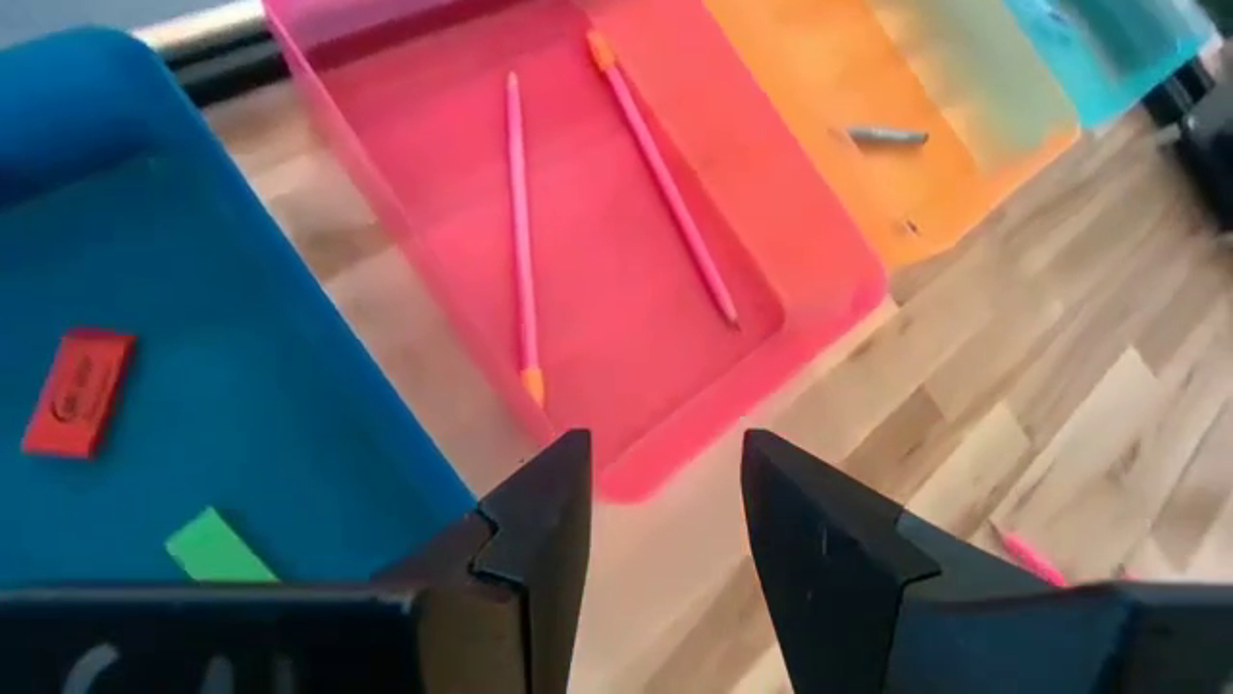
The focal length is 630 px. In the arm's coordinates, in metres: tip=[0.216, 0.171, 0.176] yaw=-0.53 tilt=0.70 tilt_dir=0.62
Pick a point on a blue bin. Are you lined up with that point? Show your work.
Blue bin: at (262, 430)
Where the gripper would land if lowered vertically: (506, 505)
Error right in the picture ~ -0.102 m
Error up in the picture ~ 0.027 m
Picture right, in the arm's axes = (cos(yaw), sin(yaw)) = (cos(-0.53), sin(-0.53)) = (0.863, -0.506)
Picture up, in the arm's axes = (-sin(yaw), cos(yaw)) = (0.506, 0.863)
Move = error right * picture right + error up * picture up = -0.102 * (0.863, -0.506) + 0.027 * (0.506, 0.863) = (-0.074, 0.075) m
New position = tip + move = (0.216, 0.171) + (-0.074, 0.075) = (0.142, 0.246) m
Length of the move = sqrt((-0.074)**2 + 0.075**2) = 0.105 m
Lined up (within 0.02 m)? 0.105 >= 0.02, so no
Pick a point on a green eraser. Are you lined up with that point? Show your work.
Green eraser: at (207, 548)
Where the gripper would land if lowered vertically: (506, 505)
Error right in the picture ~ -0.113 m
Error up in the picture ~ -0.019 m
Picture right, in the arm's axes = (cos(yaw), sin(yaw)) = (cos(-0.53), sin(-0.53)) = (0.863, -0.506)
Picture up, in the arm's axes = (-sin(yaw), cos(yaw)) = (0.506, 0.863)
Move = error right * picture right + error up * picture up = -0.113 * (0.863, -0.506) + (-0.019) * (0.506, 0.863) = (-0.107, 0.041) m
New position = tip + move = (0.216, 0.171) + (-0.107, 0.041) = (0.109, 0.212) m
Length of the move = sqrt((-0.107)**2 + 0.041**2) = 0.115 m
Lined up (within 0.02 m)? 0.115 >= 0.02, so no
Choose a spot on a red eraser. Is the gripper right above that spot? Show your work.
Red eraser: at (66, 425)
Where the gripper would land if lowered vertically: (506, 505)
Error right in the picture ~ -0.164 m
Error up in the picture ~ 0.025 m
Picture right, in the arm's axes = (cos(yaw), sin(yaw)) = (cos(-0.53), sin(-0.53)) = (0.863, -0.506)
Picture up, in the arm's axes = (-sin(yaw), cos(yaw)) = (0.506, 0.863)
Move = error right * picture right + error up * picture up = -0.164 * (0.863, -0.506) + 0.025 * (0.506, 0.863) = (-0.129, 0.105) m
New position = tip + move = (0.216, 0.171) + (-0.129, 0.105) = (0.087, 0.276) m
Length of the move = sqrt((-0.129)**2 + 0.105**2) = 0.166 m
Lined up (within 0.02 m)? 0.166 >= 0.02, so no
